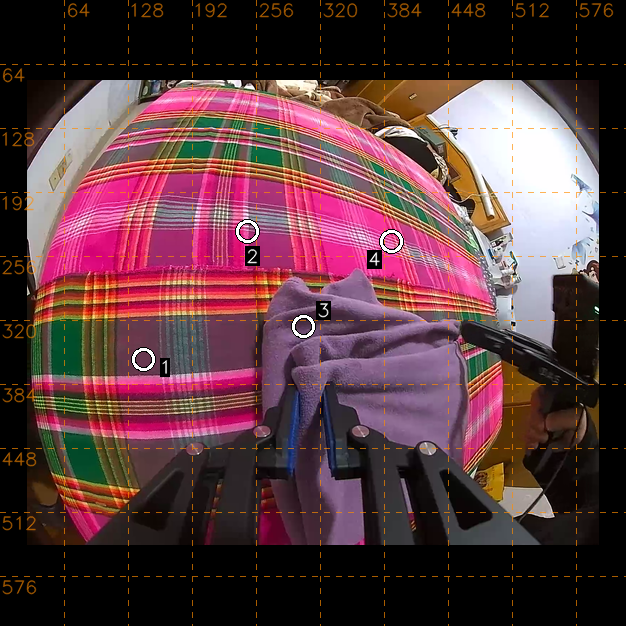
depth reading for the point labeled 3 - 0.13 m
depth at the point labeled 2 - 0.15 m
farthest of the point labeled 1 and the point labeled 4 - The point labeled 4
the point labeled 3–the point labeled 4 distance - 0.18 m
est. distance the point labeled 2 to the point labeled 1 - 0.12 m
